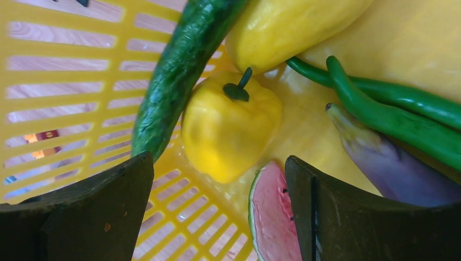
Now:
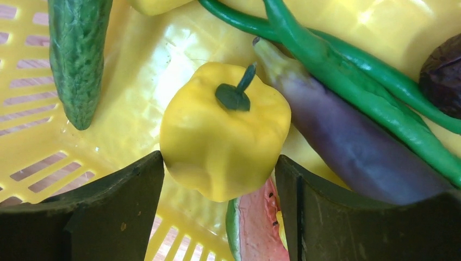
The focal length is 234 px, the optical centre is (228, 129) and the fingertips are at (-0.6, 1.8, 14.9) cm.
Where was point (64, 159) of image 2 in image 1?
[178, 176]
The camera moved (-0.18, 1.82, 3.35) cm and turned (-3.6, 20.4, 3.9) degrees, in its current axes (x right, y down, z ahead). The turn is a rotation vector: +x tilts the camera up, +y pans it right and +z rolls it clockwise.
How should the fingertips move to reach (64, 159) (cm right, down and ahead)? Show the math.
In image 1: (178, 176)
Lens distortion: small, but the shift is too small to rely on once the turn is undone
Depth ~ 19.5 cm
Right of the camera ~ -13.8 cm
Down from the camera ~ 2.6 cm
Offset = (right, down, depth) - fingertips = (-13.8, 2.6, 19.5) - (-0.6, 1.8, 14.9) = (-13.2, 0.8, 4.6) cm
Would closing now pinch that exact spot? no
